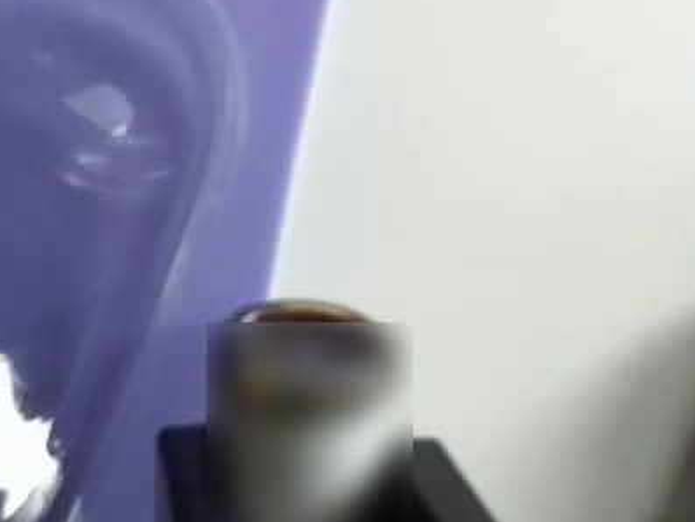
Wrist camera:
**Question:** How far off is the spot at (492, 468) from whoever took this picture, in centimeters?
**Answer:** 22.9cm

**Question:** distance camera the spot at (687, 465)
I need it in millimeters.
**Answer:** 241mm

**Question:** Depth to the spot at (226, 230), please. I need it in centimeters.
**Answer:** 19.3cm

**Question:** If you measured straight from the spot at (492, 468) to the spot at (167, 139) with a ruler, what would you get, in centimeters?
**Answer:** 8.6cm

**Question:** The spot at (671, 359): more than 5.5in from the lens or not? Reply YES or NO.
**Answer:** YES

